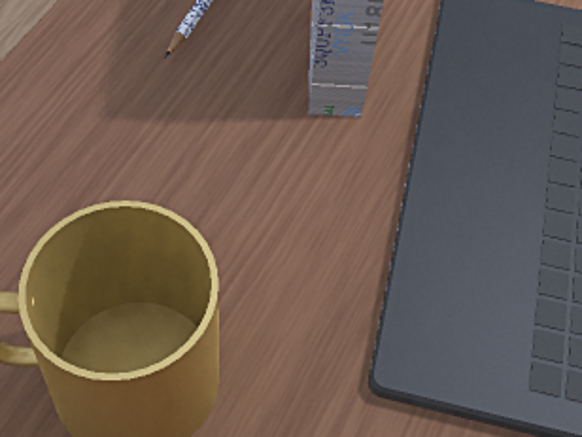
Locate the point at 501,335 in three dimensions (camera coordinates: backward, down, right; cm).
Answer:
(-54.3, 6.2, 11.3)

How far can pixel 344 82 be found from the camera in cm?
59.7

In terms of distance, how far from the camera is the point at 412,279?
55.8 centimetres

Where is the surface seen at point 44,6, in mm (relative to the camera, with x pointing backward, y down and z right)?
(-1690, -367, -429)

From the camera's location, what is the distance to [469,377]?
53.0 centimetres

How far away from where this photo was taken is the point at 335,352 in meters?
0.546

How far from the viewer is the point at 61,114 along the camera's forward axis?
2.023ft

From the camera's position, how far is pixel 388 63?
652mm

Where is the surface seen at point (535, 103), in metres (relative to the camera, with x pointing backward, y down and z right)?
(-0.626, -0.073, 0.155)

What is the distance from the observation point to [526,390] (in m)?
0.528

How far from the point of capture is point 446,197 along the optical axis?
58.6 cm

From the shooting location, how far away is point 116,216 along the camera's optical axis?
47.0cm
